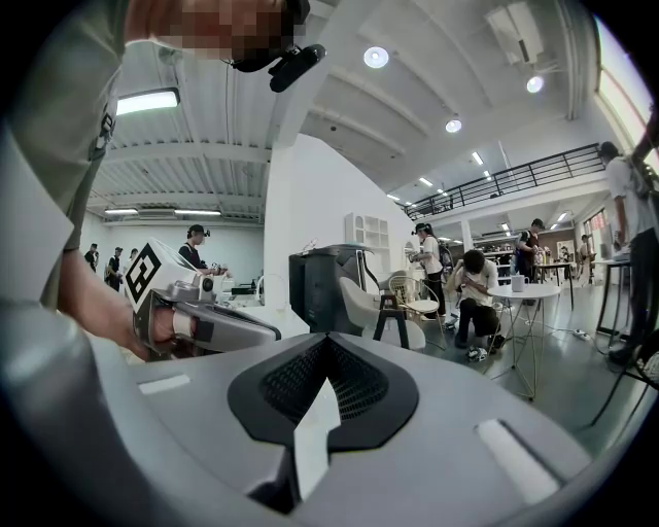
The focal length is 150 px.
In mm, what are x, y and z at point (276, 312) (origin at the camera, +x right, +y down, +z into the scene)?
(-451, 439, 1212)

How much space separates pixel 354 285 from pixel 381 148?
6348mm

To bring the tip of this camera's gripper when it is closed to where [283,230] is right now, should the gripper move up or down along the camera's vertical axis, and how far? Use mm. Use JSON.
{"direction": "up", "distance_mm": 365}

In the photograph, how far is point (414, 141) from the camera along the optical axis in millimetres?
4894

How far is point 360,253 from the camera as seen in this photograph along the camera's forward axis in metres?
1.427

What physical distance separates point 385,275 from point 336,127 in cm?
509.6

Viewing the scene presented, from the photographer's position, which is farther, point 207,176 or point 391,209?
point 391,209

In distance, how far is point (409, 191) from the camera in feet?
20.941

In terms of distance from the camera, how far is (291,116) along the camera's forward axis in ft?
4.073

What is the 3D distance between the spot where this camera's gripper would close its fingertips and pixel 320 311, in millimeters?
1271

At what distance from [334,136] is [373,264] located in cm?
529.7

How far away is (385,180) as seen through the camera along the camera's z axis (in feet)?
20.623

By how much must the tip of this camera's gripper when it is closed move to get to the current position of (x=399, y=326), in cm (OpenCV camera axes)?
(33.9, 27.7, 58.6)

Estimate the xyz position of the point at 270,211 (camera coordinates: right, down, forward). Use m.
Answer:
(-0.645, -0.508, 1.556)

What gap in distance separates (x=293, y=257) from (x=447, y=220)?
5.408m

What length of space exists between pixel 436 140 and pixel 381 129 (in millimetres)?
2055

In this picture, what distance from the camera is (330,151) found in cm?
297.9

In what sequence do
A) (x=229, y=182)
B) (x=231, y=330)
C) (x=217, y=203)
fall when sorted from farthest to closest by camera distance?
(x=217, y=203), (x=229, y=182), (x=231, y=330)

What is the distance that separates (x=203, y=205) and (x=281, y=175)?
3151 millimetres

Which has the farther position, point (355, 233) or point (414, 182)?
point (414, 182)

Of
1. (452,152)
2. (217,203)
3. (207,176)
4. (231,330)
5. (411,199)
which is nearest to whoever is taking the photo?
(231,330)

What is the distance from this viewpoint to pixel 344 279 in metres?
1.041

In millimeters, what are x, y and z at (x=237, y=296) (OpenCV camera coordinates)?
(-1260, 507, 1885)

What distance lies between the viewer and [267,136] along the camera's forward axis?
172.5 centimetres

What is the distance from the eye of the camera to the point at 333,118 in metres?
4.069

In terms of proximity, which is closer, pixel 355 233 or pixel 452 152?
pixel 355 233

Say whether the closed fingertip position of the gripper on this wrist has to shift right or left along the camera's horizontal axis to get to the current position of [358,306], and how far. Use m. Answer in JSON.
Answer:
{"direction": "right", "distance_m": 0.155}
